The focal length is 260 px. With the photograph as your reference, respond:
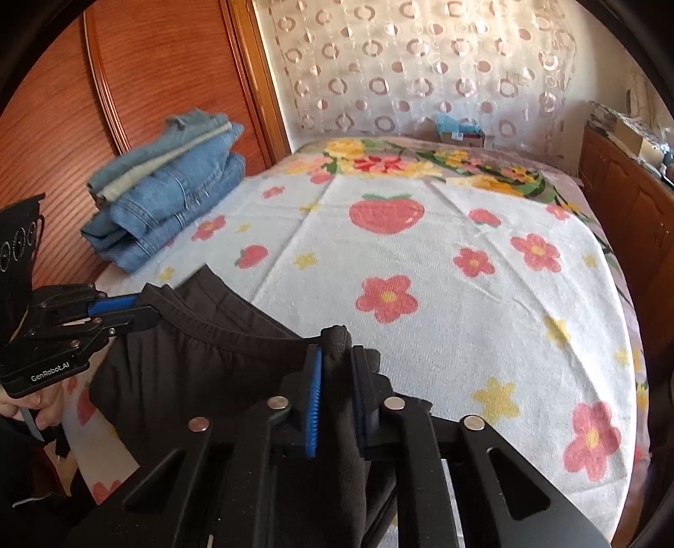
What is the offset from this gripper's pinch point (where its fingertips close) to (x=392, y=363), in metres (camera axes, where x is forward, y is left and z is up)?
(0.020, -0.032, -0.009)

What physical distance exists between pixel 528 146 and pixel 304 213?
6.198 ft

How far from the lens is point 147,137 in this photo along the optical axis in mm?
569

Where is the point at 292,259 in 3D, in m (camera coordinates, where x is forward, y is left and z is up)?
(0.232, 0.040, 0.025)

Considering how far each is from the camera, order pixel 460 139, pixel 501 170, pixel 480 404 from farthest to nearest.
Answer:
pixel 460 139 > pixel 501 170 > pixel 480 404

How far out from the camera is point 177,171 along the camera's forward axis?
27.1cm

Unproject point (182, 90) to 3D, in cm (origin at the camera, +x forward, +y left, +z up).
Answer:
(61.3, 55.2, 70.7)

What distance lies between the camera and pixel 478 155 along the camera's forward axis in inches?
38.68

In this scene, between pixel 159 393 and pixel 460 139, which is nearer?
pixel 159 393

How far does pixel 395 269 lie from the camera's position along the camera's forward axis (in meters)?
0.201

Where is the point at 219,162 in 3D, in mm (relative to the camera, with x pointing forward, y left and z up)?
(333, 176, 188)

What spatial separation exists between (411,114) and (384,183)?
1.658 meters

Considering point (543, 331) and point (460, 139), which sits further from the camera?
point (460, 139)

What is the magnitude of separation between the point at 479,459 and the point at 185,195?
378 millimetres

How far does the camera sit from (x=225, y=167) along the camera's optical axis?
1.168ft

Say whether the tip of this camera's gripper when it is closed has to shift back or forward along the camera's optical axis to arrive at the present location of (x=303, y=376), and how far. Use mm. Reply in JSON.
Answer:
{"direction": "back", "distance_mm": 40}

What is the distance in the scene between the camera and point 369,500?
0.307 ft

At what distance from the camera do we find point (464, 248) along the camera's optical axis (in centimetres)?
20.3

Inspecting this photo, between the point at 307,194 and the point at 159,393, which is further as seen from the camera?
the point at 307,194

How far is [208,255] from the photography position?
265mm

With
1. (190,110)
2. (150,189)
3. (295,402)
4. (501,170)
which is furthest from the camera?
(501,170)

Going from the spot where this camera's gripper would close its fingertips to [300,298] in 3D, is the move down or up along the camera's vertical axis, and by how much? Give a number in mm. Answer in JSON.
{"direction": "up", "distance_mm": 28}

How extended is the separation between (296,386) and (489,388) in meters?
0.112

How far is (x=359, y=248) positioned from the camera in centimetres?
22.6

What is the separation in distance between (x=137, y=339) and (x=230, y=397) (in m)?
0.096

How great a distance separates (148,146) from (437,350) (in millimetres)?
381

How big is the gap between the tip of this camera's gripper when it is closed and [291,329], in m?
0.061
